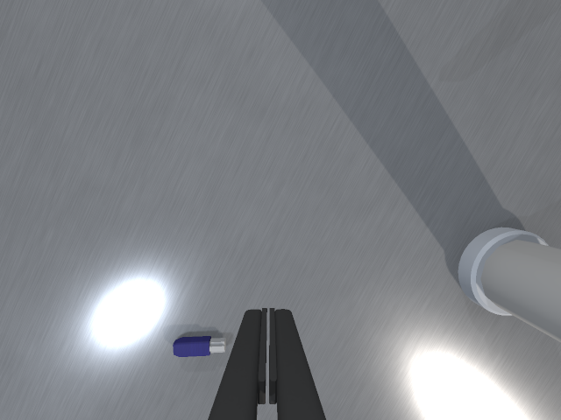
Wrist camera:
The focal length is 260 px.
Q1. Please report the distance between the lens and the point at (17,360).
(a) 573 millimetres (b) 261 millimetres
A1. b

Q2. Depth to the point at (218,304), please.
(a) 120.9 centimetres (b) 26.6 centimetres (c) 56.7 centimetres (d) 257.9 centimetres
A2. b

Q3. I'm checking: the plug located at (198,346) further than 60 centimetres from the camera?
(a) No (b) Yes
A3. a

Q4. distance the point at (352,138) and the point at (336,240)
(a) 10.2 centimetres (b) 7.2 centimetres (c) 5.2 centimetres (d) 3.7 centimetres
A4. a

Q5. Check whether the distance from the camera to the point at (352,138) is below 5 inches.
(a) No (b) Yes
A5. a

